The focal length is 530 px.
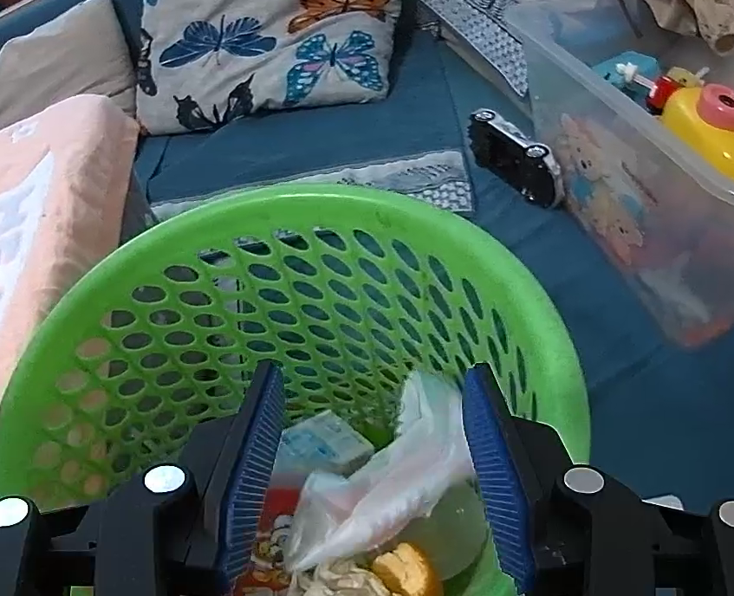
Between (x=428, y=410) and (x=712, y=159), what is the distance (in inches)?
12.76

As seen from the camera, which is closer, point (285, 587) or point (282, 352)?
point (285, 587)

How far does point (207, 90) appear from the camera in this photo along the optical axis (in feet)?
3.248

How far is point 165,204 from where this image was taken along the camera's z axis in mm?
883

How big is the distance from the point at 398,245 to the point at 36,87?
1.141 metres

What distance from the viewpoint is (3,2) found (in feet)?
3.682

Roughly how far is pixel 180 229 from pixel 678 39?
0.727 metres

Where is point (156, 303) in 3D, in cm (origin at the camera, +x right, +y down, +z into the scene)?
(-12.3, 0.5, 29.6)

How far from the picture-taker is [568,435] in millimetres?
174

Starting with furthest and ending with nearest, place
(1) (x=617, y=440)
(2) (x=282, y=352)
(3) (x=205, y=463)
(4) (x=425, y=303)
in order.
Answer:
(1) (x=617, y=440) > (2) (x=282, y=352) > (4) (x=425, y=303) > (3) (x=205, y=463)

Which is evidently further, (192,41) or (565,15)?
(192,41)

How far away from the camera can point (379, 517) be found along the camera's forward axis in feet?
0.750

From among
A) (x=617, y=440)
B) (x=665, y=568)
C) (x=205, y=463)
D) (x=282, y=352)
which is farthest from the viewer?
(x=617, y=440)

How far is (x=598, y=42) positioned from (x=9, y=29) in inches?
52.17

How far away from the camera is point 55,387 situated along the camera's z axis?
246 millimetres

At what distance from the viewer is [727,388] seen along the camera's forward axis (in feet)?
1.513

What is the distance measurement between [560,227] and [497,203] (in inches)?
3.78

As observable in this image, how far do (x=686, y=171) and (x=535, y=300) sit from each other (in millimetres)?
242

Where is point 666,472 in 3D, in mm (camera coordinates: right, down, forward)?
(280, 172, 429)

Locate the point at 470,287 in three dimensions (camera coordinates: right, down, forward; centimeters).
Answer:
(4.9, -0.5, 25.2)

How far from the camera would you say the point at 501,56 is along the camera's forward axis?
77.8cm

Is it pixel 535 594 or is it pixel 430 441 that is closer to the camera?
pixel 535 594

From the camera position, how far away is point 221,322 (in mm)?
334
